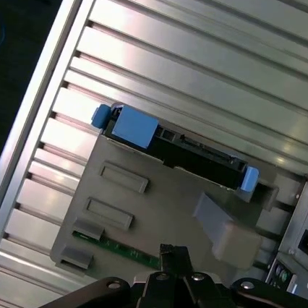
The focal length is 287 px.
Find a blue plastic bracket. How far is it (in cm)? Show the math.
Position in the image: (135, 126)
Opposite edges: (117, 118), (153, 134)
Span in pixels = sqrt((153 - 117)**2 + (134 - 118)**2) = 39 px
Physical span ~ 2.6 cm
Distance = focal length * physical span / span in pixels = 287 * 2.6 / 39 = 19.1 cm
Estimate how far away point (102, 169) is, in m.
0.328
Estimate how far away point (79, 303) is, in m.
0.094
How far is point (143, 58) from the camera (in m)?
0.346
